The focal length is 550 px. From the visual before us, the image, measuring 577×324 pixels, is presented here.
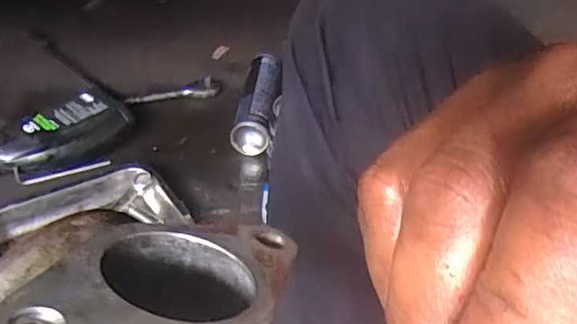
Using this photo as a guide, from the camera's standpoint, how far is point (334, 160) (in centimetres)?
35.7

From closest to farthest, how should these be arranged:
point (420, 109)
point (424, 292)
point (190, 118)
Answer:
point (424, 292), point (420, 109), point (190, 118)

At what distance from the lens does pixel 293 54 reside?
391 millimetres

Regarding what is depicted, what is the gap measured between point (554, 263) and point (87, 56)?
42.51 inches

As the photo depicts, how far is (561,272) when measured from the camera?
0.307ft

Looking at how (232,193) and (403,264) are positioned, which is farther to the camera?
(232,193)

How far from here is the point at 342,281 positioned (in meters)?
0.39

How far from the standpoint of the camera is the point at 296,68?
0.38 meters

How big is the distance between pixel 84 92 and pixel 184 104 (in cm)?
17.6

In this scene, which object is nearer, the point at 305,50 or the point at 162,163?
the point at 305,50

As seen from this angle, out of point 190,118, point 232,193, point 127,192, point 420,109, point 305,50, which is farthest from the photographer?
point 190,118

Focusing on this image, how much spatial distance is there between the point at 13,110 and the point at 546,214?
3.439 ft

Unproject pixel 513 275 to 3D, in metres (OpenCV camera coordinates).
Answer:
(0.040, 0.020, 0.098)

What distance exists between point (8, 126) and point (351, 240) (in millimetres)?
792

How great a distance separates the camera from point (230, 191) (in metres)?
0.88

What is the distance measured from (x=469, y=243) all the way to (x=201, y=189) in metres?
0.78

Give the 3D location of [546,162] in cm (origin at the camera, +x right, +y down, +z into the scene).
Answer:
(4.4, 0.0, 9.4)

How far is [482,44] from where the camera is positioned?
13.51 inches

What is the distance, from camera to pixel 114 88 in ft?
3.46

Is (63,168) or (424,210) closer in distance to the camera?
(424,210)

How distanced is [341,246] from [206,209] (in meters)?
0.49

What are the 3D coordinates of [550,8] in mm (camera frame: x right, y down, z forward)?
(829, -488, 1710)

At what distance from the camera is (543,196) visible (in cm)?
9.4
